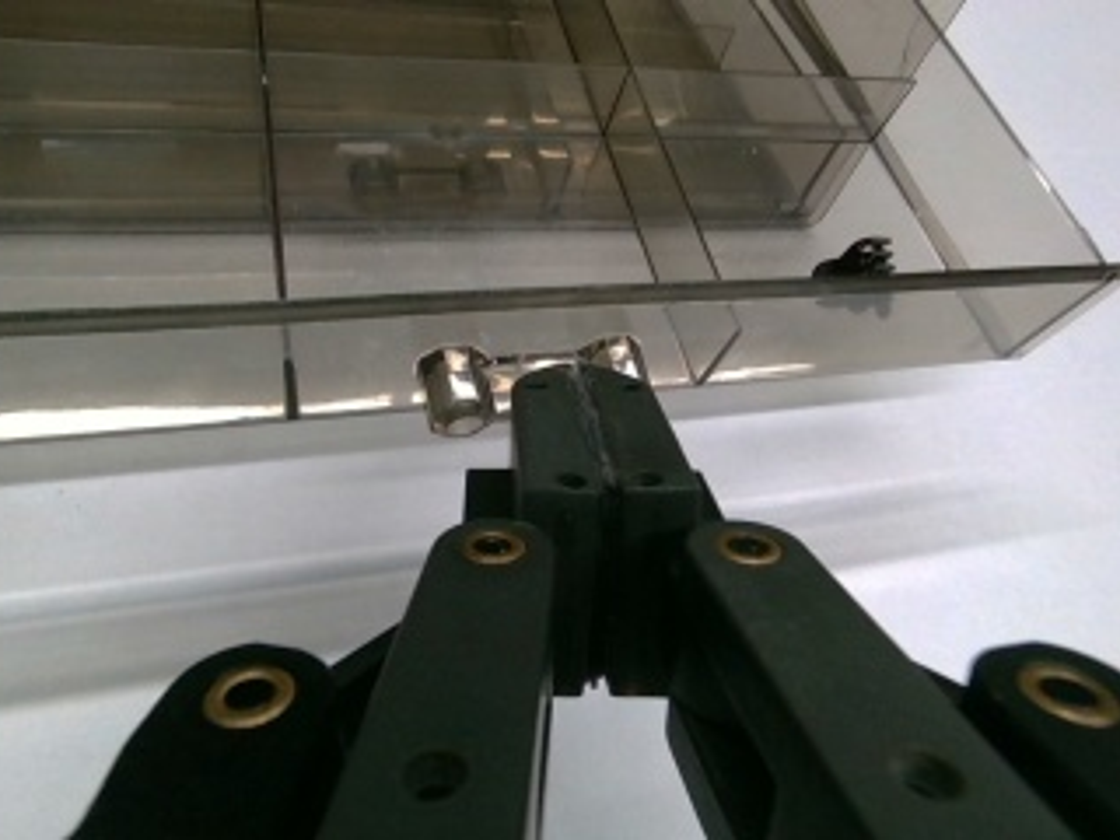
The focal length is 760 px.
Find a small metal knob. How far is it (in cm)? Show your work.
Position in the image: (456, 386)
Edge pixels: (456, 348), (456, 435)
Size in the image = 435 - 348 = 87 px
Actual size ≈ 1.1 cm
Distance from the camera = focal length * actual size / size in the image = 760 * 1.1 / 87 = 9.6 cm
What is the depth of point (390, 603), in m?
0.137
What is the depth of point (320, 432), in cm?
15.3
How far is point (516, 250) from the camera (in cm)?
18.4
